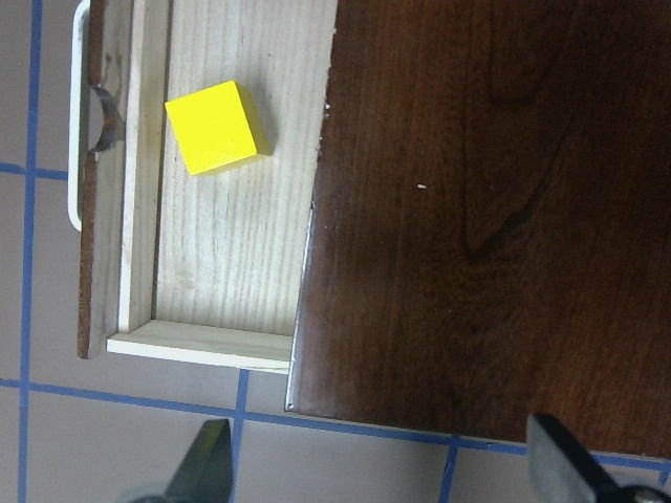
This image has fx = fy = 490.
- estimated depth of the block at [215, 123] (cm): 32.0
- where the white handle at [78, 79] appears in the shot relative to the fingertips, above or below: above
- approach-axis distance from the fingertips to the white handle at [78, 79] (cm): 19.6
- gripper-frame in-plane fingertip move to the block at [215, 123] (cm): 9.5 left, then 12.4 up
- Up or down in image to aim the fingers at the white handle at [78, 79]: up
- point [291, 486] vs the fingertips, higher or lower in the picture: lower
